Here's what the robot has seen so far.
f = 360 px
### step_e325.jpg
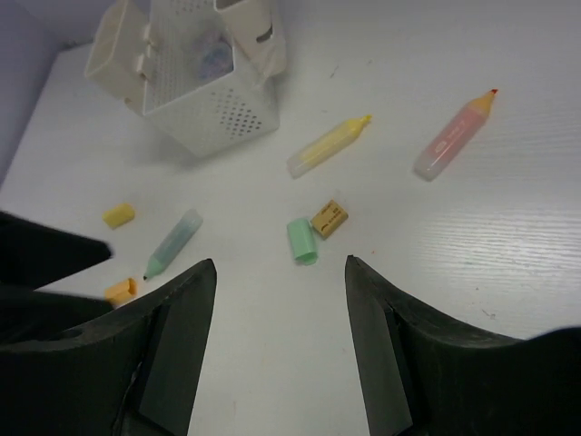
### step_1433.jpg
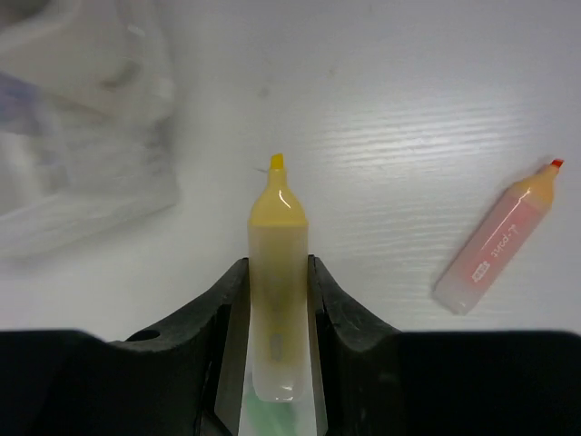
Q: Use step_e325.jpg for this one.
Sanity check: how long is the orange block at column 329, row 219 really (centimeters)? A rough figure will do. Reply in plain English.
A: The longest side of the orange block at column 329, row 219 is approximately 3 centimetres.
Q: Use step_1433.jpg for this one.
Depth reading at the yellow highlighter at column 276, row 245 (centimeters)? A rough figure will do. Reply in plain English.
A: The yellow highlighter at column 276, row 245 is at a depth of 14 centimetres.
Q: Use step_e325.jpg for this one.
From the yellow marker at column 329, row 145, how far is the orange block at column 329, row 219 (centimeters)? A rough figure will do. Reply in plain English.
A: As the crow flies, the yellow marker at column 329, row 145 to the orange block at column 329, row 219 is 8 centimetres.
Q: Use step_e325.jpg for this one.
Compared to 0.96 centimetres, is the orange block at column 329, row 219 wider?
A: yes
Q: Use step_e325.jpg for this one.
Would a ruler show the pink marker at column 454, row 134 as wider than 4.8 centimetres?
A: no
